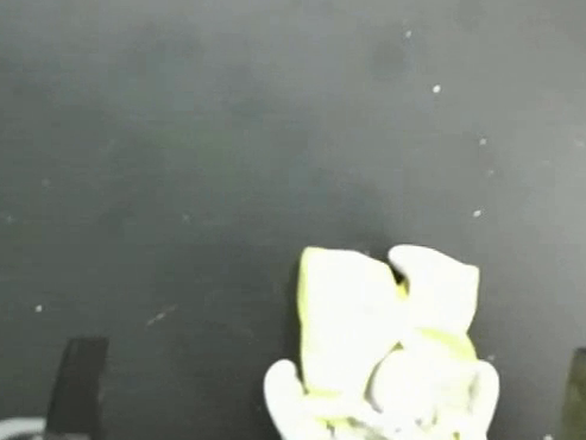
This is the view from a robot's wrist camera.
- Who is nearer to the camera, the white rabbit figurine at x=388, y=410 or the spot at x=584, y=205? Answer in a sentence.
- The nearer to the camera, of the white rabbit figurine at x=388, y=410 and the spot at x=584, y=205, is the white rabbit figurine at x=388, y=410.
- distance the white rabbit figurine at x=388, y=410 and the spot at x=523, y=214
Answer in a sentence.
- The white rabbit figurine at x=388, y=410 and the spot at x=523, y=214 are 5.8cm apart.
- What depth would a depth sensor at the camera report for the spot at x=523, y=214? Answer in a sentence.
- The camera sees the spot at x=523, y=214 at a depth of 20.3cm.
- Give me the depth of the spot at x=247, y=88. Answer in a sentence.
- Seen from the camera, the spot at x=247, y=88 lies at a depth of 20.3cm.
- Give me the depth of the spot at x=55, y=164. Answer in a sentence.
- From the viewpoint of this photo, the spot at x=55, y=164 is 20.3cm away.
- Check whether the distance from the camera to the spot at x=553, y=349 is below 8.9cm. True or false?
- False
